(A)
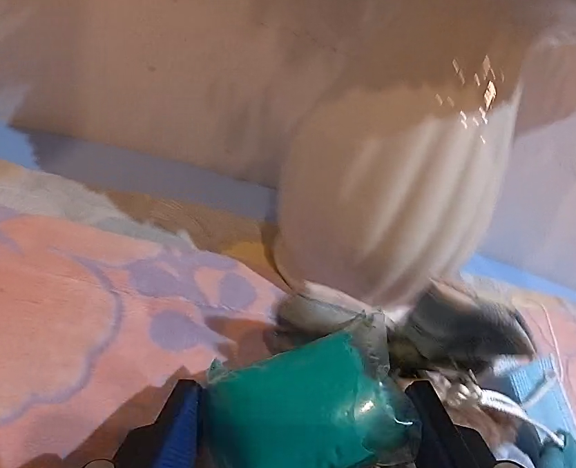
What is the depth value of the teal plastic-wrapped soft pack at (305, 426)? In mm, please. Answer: 95 mm or so.
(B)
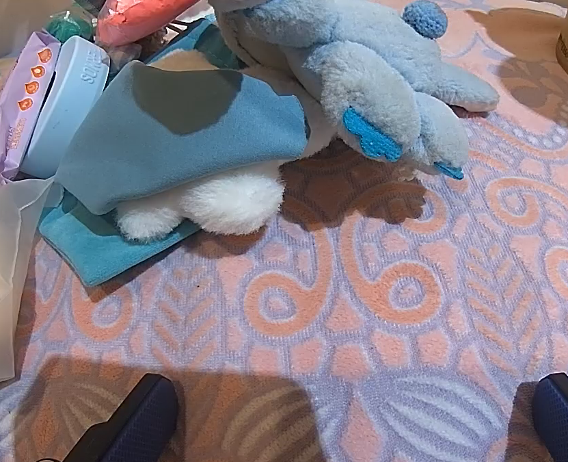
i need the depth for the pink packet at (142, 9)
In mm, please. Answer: Close to 153 mm.
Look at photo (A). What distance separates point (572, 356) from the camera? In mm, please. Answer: It's 230 mm away.
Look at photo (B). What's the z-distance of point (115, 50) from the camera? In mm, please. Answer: I'd say 172 mm.
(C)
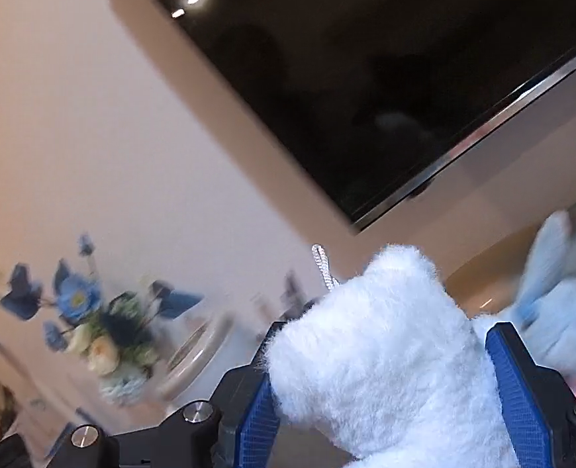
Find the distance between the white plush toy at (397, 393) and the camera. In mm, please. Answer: It's about 97 mm away.
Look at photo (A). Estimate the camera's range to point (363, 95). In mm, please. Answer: It's about 147 mm away.
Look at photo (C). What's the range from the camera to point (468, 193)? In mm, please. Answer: 406 mm, roughly.
